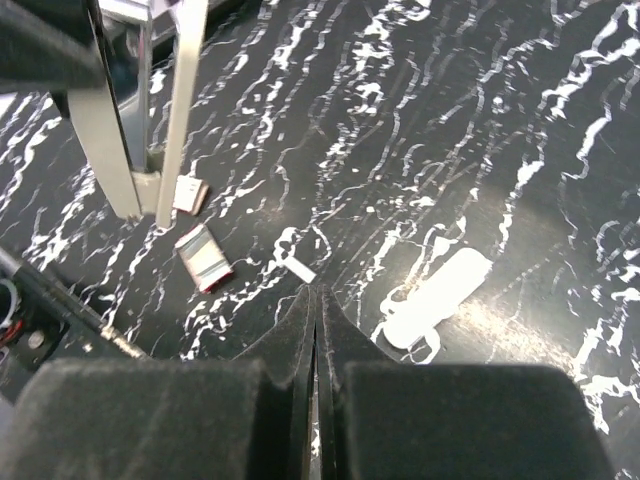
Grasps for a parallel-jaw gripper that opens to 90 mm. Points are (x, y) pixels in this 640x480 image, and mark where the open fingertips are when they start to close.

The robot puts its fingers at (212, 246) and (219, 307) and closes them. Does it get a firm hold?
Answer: No

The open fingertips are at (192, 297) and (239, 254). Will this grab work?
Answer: Yes

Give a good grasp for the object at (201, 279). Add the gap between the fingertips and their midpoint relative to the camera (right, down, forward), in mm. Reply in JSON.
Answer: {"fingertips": [[195, 224], [238, 277]], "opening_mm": 88, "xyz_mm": [-116, 7, 438]}

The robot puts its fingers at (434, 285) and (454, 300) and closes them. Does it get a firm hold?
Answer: No

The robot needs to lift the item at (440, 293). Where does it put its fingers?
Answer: [[414, 282], [455, 323]]

